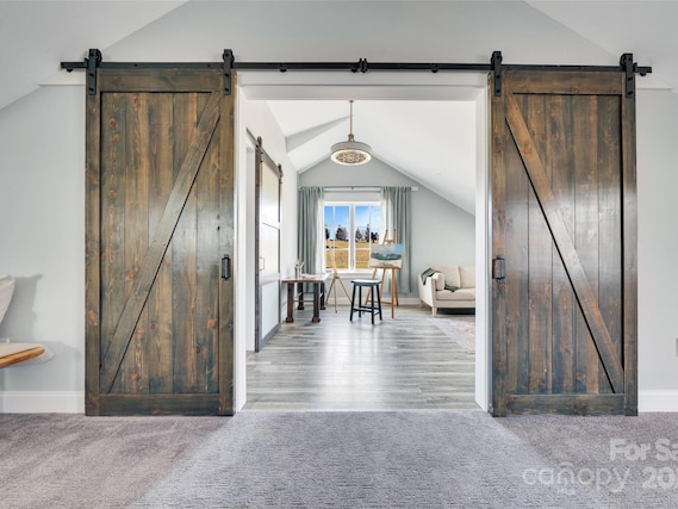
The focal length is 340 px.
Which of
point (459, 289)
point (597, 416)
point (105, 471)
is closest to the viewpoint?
point (105, 471)

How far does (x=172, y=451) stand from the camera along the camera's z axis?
174 cm

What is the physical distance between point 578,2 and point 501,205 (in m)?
1.24

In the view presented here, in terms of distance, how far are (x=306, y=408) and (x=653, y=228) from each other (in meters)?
2.46

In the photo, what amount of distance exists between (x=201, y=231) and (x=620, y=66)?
2756 mm

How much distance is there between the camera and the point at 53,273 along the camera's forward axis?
2.18 m

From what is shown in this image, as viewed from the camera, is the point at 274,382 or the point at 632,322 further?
the point at 274,382

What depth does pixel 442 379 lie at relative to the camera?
274cm

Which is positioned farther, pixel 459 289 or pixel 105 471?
pixel 459 289

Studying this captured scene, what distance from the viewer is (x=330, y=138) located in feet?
20.4

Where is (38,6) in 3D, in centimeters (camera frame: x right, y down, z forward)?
(-161, -133, 191)

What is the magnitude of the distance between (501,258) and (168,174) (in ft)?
6.81

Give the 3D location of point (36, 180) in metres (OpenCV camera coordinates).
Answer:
(-1.85, -0.45, 2.18)

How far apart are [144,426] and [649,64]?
369 centimetres

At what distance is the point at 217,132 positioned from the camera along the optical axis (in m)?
2.11

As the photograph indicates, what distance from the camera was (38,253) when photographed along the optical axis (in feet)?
7.16

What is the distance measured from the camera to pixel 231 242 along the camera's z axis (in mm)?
2114

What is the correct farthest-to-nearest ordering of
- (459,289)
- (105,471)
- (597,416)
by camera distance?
(459,289), (597,416), (105,471)

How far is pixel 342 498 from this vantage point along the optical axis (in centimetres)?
138

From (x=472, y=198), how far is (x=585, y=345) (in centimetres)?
434

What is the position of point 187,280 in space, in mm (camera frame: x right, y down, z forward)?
(-915, 159, 2128)

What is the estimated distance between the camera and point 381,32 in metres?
2.12
